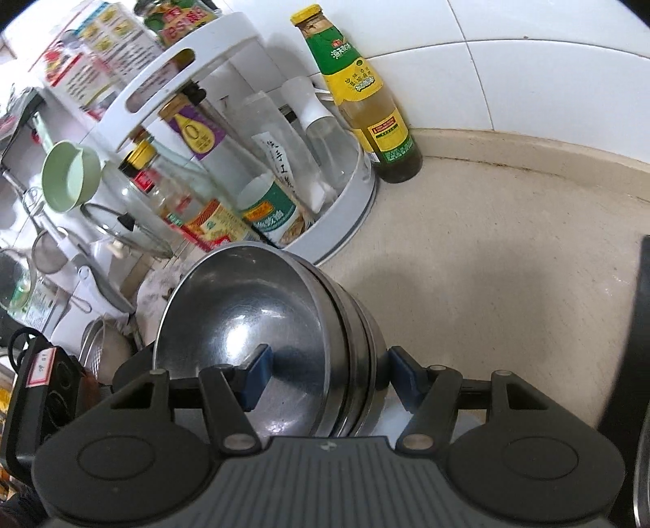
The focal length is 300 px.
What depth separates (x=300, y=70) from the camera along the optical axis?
0.407 metres

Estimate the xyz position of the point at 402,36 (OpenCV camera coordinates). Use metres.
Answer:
(0.088, -0.288, 0.260)

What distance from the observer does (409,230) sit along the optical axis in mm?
353

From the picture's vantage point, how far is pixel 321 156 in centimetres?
40.0

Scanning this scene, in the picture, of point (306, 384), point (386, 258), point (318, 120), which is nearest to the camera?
point (306, 384)

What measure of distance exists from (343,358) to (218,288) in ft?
0.279

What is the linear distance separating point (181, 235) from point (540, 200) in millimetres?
677

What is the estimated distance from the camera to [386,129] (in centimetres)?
33.9

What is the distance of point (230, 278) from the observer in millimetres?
151

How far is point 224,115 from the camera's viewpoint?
0.346m

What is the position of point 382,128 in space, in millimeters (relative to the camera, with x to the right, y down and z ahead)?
(67, -190, 337)

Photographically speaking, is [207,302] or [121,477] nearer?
[121,477]

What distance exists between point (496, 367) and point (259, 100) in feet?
1.156

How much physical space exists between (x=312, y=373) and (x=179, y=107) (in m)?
0.278

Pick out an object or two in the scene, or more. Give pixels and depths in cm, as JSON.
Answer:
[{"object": "beige counter", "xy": [507, 264], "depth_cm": 26.1}, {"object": "white two-tier rack", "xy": [353, 202], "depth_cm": 37.2}]

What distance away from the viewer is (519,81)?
0.220m

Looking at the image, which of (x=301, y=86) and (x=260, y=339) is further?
(x=301, y=86)

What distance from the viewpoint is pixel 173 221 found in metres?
0.370
